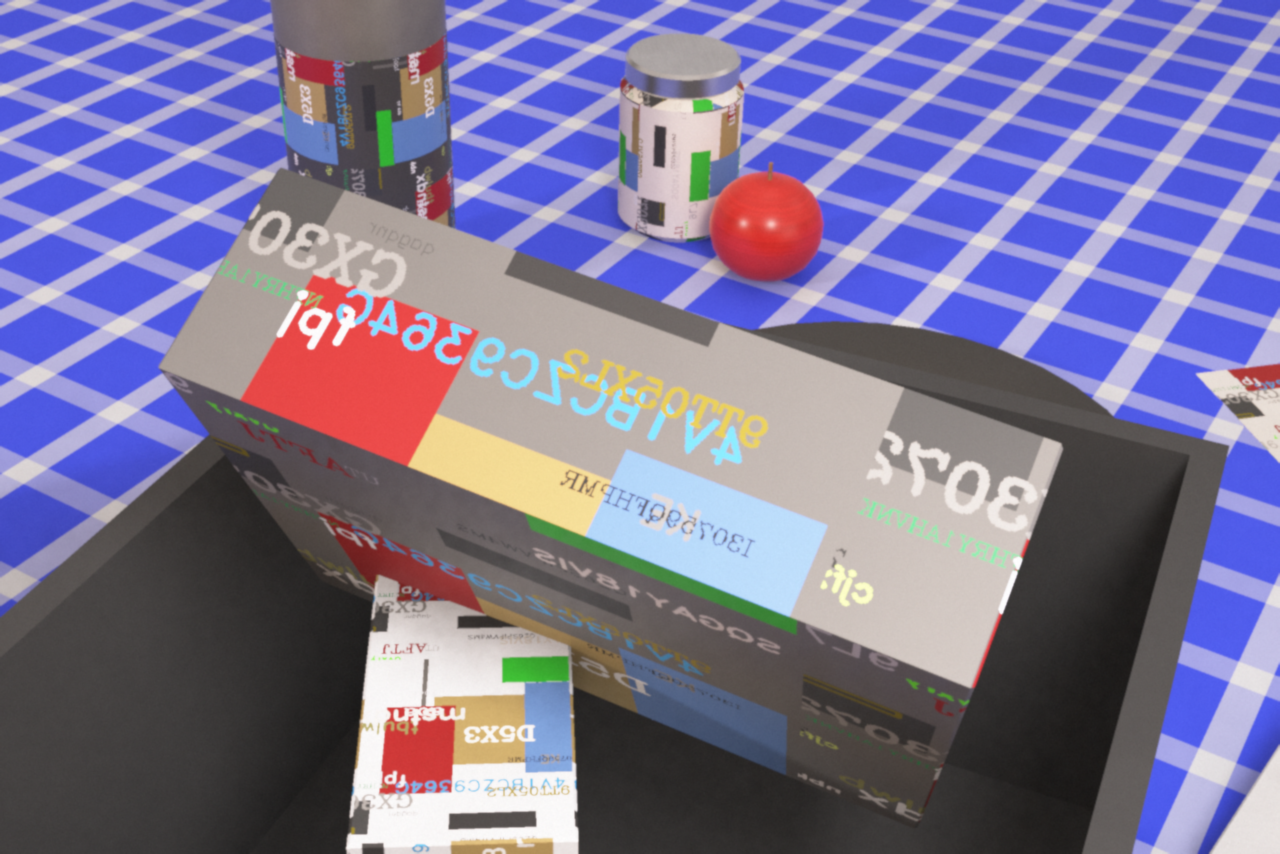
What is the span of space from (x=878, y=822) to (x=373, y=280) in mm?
324

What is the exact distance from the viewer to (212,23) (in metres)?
1.258

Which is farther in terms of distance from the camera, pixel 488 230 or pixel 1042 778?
pixel 488 230

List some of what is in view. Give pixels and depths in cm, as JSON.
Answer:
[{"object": "box", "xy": [619, 484], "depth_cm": 37.4}]

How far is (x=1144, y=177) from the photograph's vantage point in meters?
1.079

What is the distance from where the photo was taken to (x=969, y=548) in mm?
361

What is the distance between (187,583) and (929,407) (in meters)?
0.256

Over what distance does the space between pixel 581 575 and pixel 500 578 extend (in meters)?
0.043

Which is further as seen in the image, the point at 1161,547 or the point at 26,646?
the point at 1161,547

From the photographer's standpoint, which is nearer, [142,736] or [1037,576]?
[142,736]

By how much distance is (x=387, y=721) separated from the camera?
0.443 m

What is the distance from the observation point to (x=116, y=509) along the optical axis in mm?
766

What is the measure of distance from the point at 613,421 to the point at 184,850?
0.885 feet

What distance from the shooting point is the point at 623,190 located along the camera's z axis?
988 mm

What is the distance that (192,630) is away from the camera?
52.5 cm

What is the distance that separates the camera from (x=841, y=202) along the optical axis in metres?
1.039

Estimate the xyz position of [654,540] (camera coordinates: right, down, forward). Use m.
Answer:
(0.003, 0.025, 0.367)

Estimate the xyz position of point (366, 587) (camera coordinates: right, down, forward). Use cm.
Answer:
(-8.6, 5.0, 51.6)
